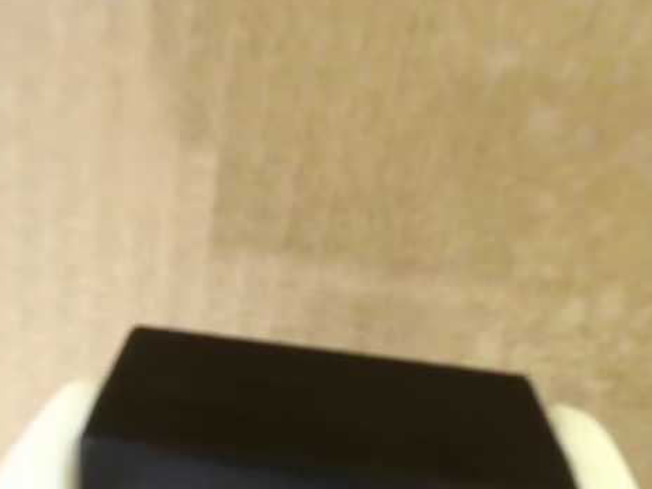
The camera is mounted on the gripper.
Calculate the distance from the spot at (208, 25) to the spot at (142, 18). Give it in cm.
Answer: 0.7 cm
distance from camera to the spot at (208, 25), in cm?
Answer: 12.5 cm
Is the spot at (82, 159) in excess of 30 cm from the lens? Answer yes or no.
Answer: no
From this vantage point, how far off is the spot at (142, 18), in cm?
Answer: 12.5 cm
